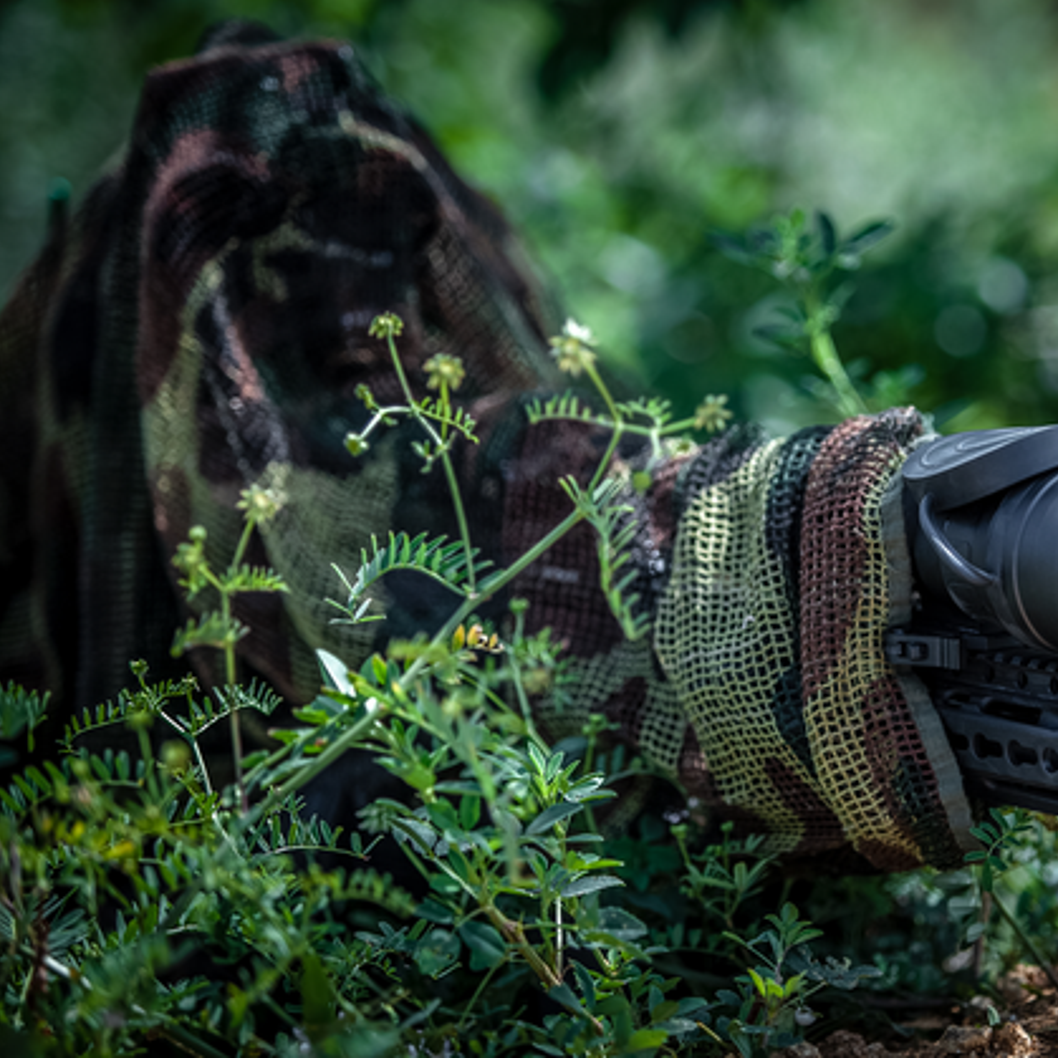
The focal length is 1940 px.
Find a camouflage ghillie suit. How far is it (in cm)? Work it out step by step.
Position in the image: (263, 390)
Edges: (21, 284), (953, 761)
Apparent size = √((953 - 21)² + (761 - 284)²) = 1047 px
True size ≈ 50.5 cm
Distance from the camera = focal length · true size / apparent size = 1940 · 50.5 / 1047 = 93.6 cm
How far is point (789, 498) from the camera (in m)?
0.777
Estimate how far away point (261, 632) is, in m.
0.877
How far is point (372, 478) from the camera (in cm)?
90.5
